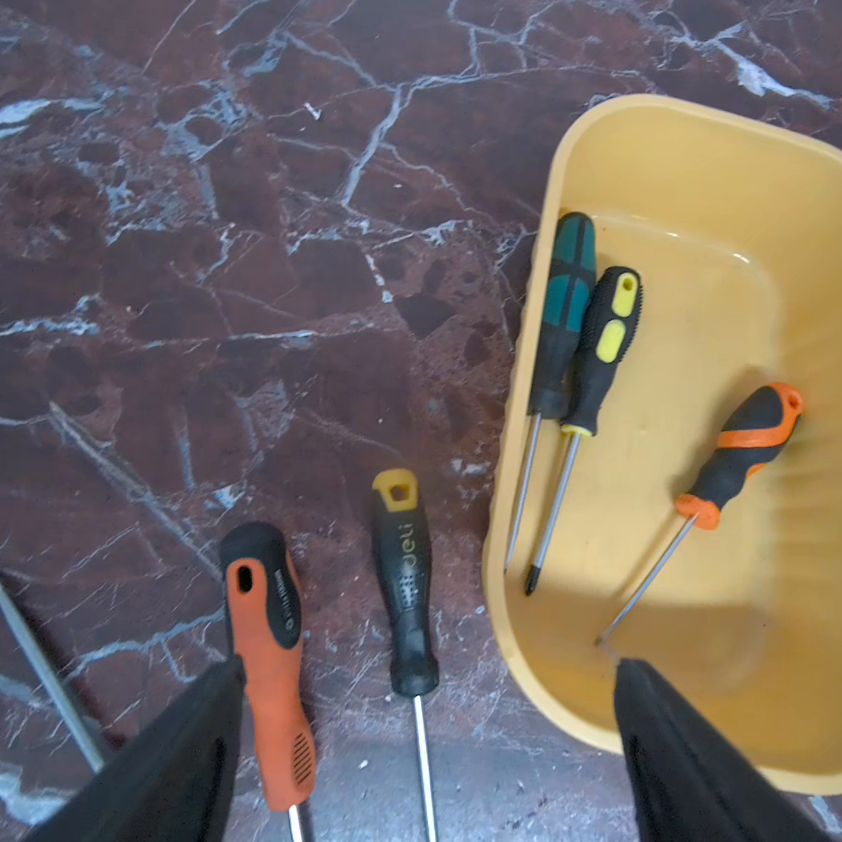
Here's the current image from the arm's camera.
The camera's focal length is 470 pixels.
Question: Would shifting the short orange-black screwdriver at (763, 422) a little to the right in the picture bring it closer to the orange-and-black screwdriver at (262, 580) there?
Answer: no

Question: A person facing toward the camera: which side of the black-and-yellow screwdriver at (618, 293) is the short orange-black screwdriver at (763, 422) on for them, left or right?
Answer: left

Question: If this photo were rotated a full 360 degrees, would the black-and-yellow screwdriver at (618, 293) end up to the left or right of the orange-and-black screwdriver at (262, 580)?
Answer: right

